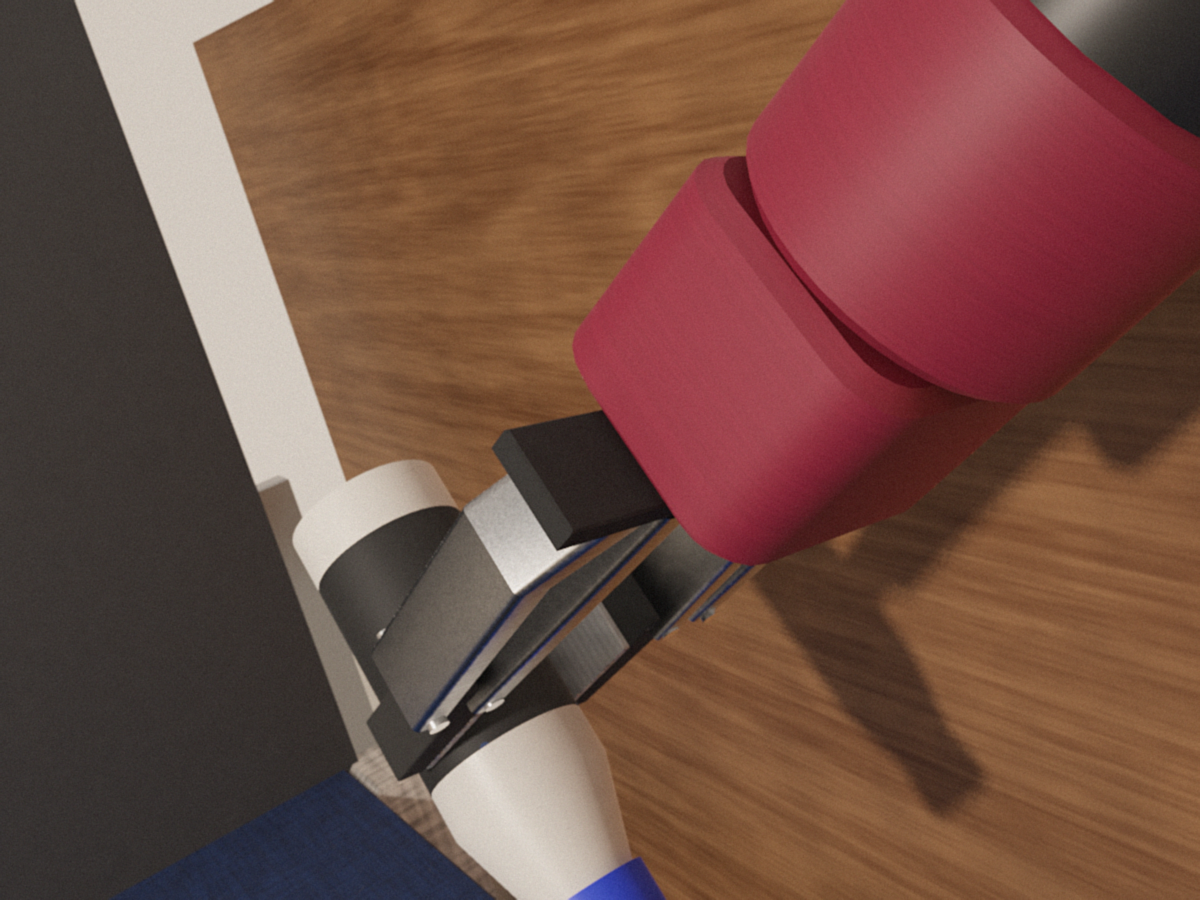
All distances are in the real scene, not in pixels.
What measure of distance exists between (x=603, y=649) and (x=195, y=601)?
57.3 cm

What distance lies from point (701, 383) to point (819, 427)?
23mm

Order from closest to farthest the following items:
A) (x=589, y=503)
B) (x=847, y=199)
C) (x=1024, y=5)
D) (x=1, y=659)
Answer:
(x=1024, y=5) < (x=847, y=199) < (x=589, y=503) < (x=1, y=659)

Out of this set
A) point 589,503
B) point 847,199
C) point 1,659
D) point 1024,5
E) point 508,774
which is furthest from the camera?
point 1,659

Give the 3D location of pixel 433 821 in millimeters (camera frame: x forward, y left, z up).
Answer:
(887, 114, -254)

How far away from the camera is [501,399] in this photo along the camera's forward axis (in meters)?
0.641

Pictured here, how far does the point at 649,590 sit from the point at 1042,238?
157mm

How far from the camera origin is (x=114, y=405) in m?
0.790

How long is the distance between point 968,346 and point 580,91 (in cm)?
32.0

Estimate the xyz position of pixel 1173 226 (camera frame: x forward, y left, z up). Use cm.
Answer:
(17.6, -7.8, 3.0)

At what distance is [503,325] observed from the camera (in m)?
0.608

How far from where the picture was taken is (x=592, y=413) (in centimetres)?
23.1

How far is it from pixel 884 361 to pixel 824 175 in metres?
0.029

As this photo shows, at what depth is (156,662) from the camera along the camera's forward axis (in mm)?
822

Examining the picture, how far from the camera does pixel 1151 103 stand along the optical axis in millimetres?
165

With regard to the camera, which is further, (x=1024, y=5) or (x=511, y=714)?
(x=511, y=714)

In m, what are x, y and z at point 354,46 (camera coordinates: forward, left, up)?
(0.623, 0.118, 0.194)

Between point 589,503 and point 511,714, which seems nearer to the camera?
point 589,503

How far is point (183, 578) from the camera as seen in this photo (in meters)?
0.825

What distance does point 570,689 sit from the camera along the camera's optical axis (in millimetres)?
333

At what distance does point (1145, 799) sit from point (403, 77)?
0.427 meters

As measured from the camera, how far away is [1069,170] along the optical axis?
0.560 feet

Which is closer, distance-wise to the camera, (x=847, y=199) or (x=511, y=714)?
(x=847, y=199)
